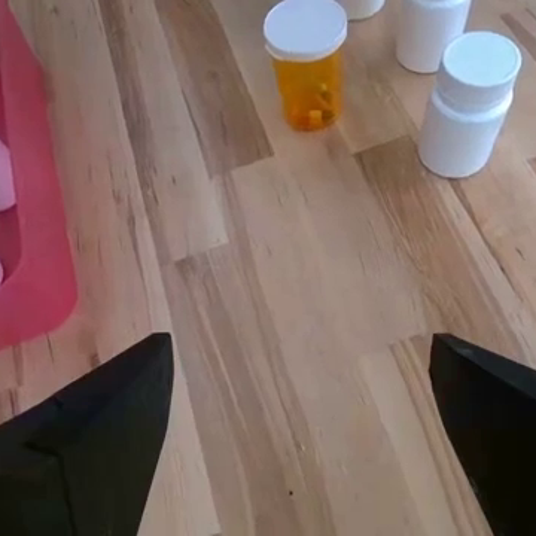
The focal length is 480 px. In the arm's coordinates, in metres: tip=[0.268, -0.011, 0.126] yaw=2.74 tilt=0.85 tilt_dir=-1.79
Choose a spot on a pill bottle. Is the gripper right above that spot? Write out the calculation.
Pill bottle: at (305, 23)
Going straight down, the gripper lands at: (341, 436)
Offset right in the image: about -0.001 m
Offset up in the image: about 0.202 m
Image right, in the arm's axes = (cos(yaw), sin(yaw)) = (cos(2.74), sin(2.74)) = (-0.920, 0.391)
Image up, in the arm's axes = (-sin(yaw), cos(yaw)) = (-0.391, -0.920)
Move = offset right * image right + offset up * image up = -0.001 * (-0.920, 0.391) + 0.202 * (-0.391, -0.920) = (-0.078, -0.186) m
Target = tip + move = (0.268, -0.011) + (-0.078, -0.186) = (0.190, -0.197) m
Length of the move = sqrt((-0.078)^2 + (-0.186)^2) = 0.202 m
Lined up (within 0.02 m)? 0.202 >= 0.02, so no
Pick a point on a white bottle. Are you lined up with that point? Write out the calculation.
White bottle: at (471, 99)
Going straight down, the gripper lands at: (341, 436)
Offset right in the image: about 0.074 m
Offset up in the image: about 0.142 m
Image right, in the arm's axes = (cos(yaw), sin(yaw)) = (cos(2.74), sin(2.74)) = (-0.920, 0.391)
Image up, in the arm's axes = (-sin(yaw), cos(yaw)) = (-0.391, -0.920)
Move = offset right * image right + offset up * image up = 0.074 * (-0.920, 0.391) + 0.142 * (-0.391, -0.920) = (-0.124, -0.102) m
Target = tip + move = (0.268, -0.011) + (-0.124, -0.102) = (0.144, -0.113) m
Length of the move = sqrt((-0.124)^2 + (-0.102)^2) = 0.161 m
Lined up (within 0.02 m)? 0.161 >= 0.02, so no
